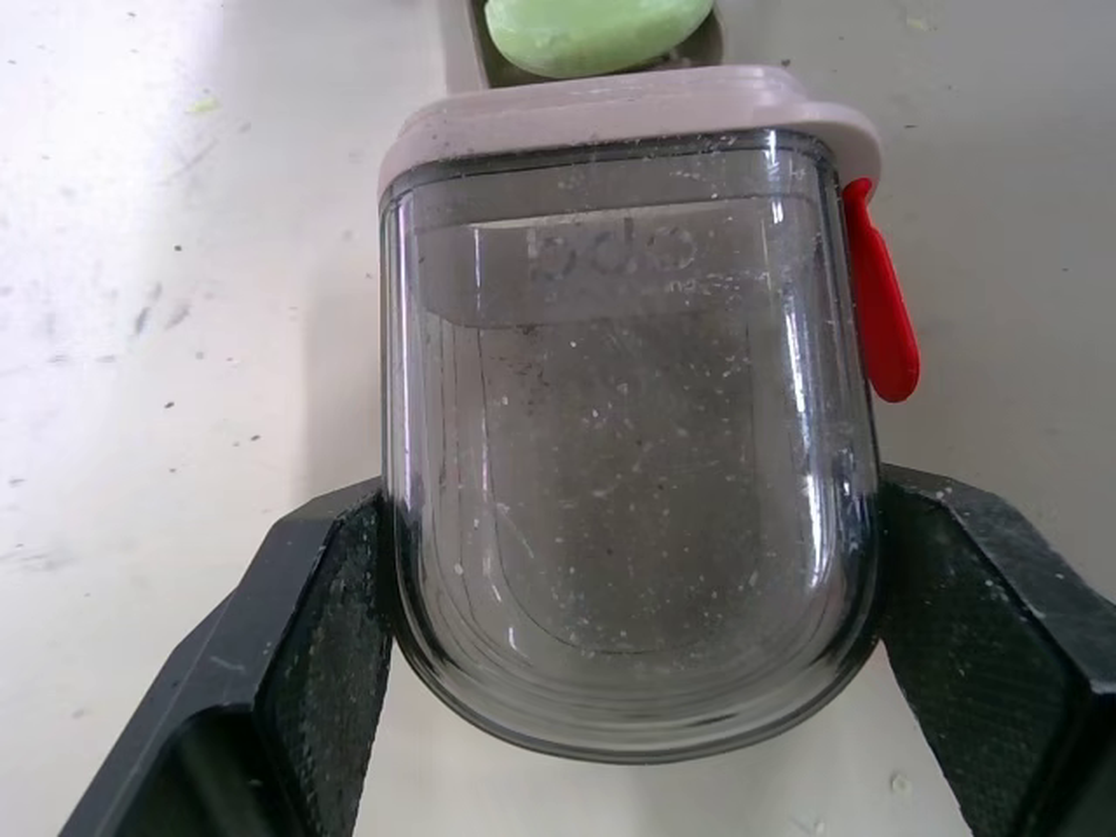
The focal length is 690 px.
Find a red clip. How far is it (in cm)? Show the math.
Pixel: (890, 344)
Endpoints: (851, 184), (901, 400)
Span in pixels = √((901 - 851)² + (400 - 184)²) = 222 px
Real span ≈ 3.2 cm
Depth = focal length · real span / span in pixels = 690 · 3.2 / 222 = 9.9 cm
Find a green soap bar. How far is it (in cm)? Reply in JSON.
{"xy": [560, 39], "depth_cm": 13.8}
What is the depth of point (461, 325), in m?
0.09
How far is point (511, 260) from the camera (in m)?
0.09
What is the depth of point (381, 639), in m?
0.09
